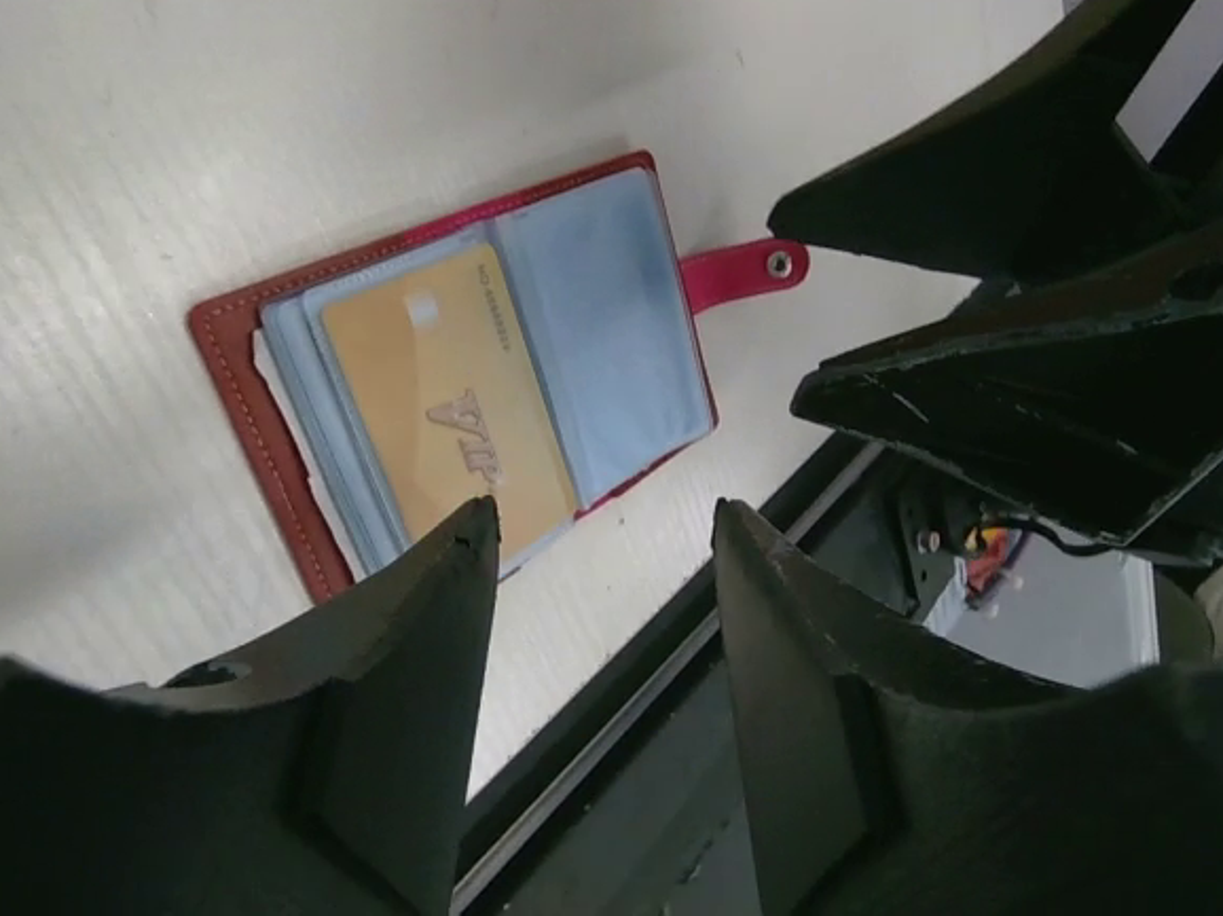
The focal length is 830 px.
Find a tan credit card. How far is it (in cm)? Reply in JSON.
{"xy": [430, 350], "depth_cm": 21.5}
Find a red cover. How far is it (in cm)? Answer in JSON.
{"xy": [223, 324], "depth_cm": 18.8}
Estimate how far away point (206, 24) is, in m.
0.18
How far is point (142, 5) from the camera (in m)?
0.17
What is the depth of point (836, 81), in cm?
36.8
